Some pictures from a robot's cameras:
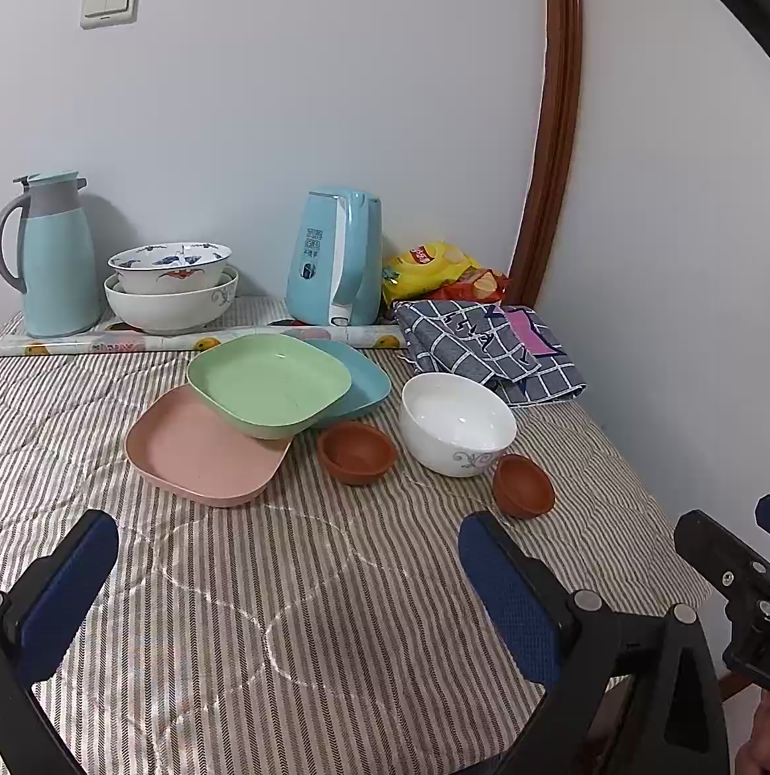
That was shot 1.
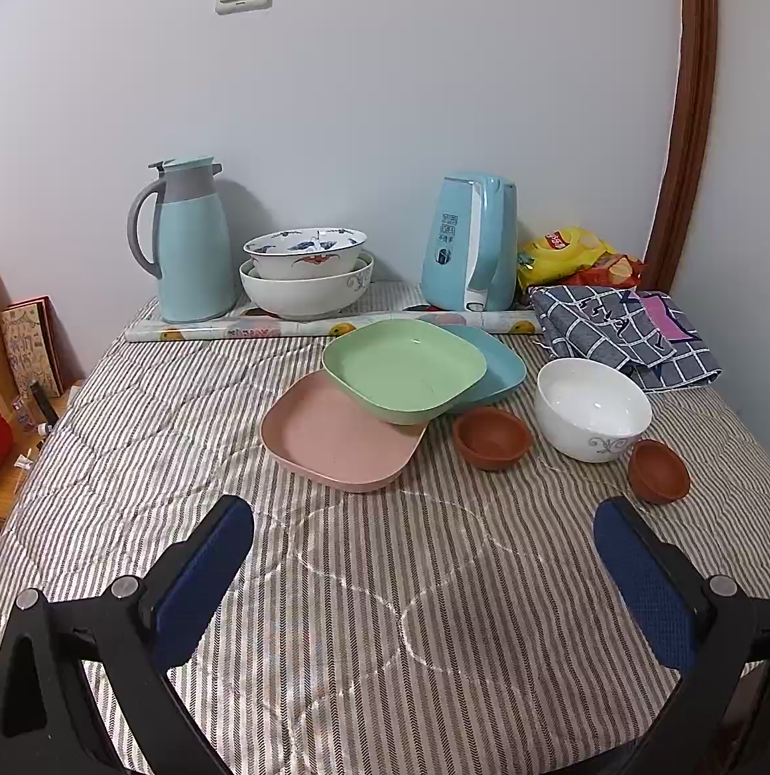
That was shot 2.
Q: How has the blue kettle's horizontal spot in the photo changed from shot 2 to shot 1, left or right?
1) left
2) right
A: 1) left
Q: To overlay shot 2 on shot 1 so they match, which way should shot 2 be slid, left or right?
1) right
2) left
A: 2) left
